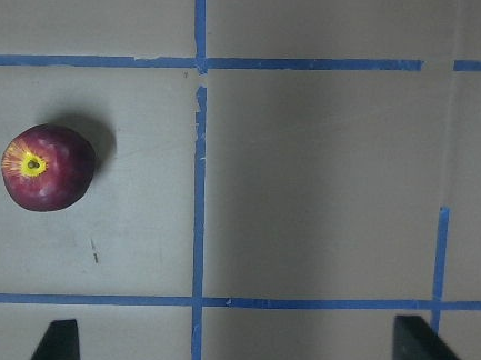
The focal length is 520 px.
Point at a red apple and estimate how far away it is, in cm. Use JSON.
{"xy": [48, 162], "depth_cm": 42.5}
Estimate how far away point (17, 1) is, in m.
0.479
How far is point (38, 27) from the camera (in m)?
0.482
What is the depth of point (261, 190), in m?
0.502
